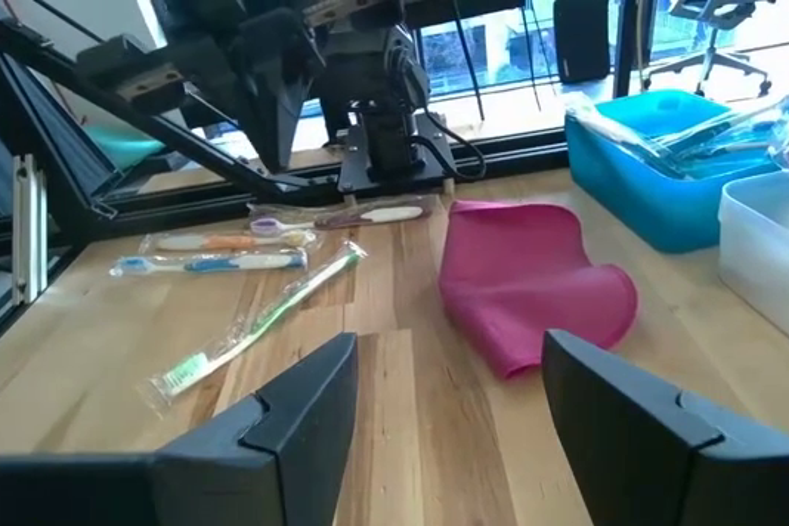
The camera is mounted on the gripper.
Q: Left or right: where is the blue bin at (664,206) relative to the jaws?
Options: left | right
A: right
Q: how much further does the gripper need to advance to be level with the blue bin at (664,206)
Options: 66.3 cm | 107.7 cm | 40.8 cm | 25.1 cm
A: 25.1 cm
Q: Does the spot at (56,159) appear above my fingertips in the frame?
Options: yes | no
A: yes
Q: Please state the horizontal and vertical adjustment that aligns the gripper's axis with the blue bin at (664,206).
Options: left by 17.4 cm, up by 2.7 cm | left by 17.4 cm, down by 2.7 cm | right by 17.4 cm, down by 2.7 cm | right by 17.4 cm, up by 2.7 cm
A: right by 17.4 cm, down by 2.7 cm
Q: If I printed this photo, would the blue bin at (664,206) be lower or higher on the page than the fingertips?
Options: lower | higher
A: higher
